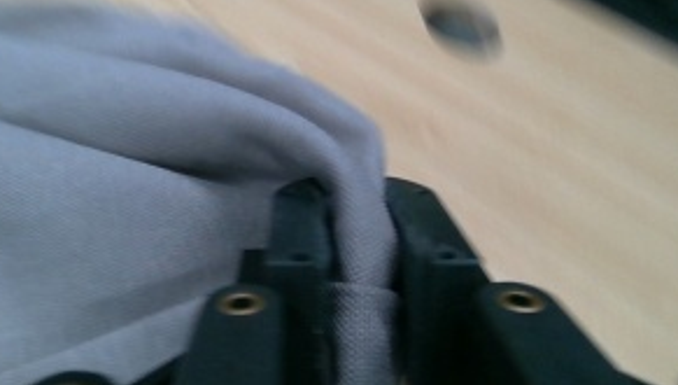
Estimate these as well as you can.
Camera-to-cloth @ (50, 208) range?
about 0.125 m
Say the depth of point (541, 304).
about 0.070 m
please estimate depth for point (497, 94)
about 0.293 m
